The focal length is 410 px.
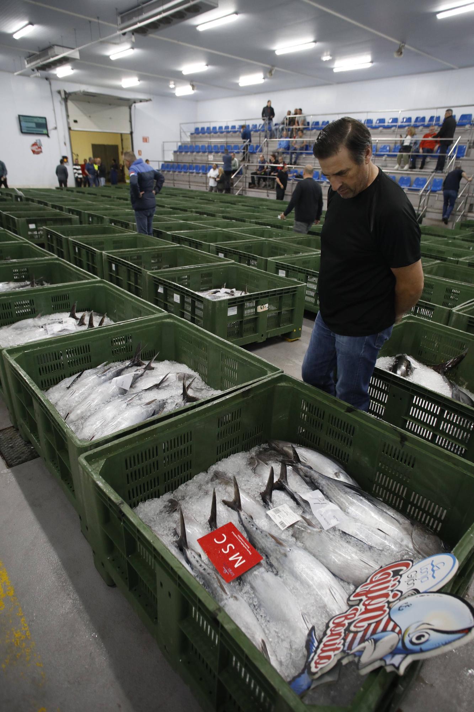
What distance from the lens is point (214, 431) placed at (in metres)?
1.94

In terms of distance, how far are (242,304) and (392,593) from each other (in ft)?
9.67

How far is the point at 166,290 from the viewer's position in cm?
393

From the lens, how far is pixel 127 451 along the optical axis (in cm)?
162

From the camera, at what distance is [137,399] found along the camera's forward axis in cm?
244

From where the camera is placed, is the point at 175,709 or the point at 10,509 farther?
the point at 10,509

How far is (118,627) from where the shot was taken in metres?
1.60

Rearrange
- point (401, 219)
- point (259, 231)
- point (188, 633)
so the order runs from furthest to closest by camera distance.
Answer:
point (259, 231) > point (401, 219) > point (188, 633)

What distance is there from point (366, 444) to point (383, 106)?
17.6 metres

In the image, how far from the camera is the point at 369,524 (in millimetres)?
1701

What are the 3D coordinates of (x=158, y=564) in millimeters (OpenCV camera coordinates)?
(-235, 621, 1219)

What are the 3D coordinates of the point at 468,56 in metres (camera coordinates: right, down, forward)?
(6.63, -8.57, 11.67)

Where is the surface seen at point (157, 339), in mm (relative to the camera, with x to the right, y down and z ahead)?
(-581, -119, 2988)

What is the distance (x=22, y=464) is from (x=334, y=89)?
19240 mm

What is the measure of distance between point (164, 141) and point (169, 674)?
82.0 feet

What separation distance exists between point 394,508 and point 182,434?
103 centimetres

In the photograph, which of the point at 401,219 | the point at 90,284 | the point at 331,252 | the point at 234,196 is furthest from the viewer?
the point at 234,196

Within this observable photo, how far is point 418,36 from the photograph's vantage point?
33.2 feet

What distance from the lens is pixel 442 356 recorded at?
3.20 metres

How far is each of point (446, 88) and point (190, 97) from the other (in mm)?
13653

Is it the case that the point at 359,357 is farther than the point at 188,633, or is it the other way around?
the point at 359,357

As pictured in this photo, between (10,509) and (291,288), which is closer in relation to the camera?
(10,509)

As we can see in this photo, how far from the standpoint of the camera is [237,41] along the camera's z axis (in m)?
11.2
